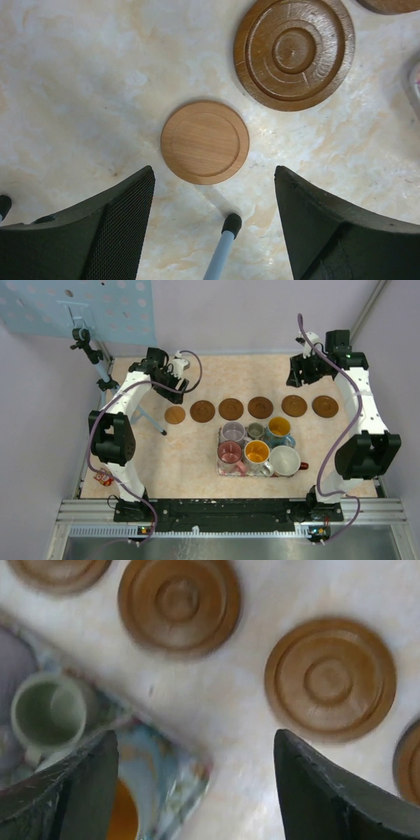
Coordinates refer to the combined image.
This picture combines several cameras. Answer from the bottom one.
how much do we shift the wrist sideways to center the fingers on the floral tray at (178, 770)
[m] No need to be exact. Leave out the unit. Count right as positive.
-0.02
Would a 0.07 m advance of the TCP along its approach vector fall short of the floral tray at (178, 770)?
Yes
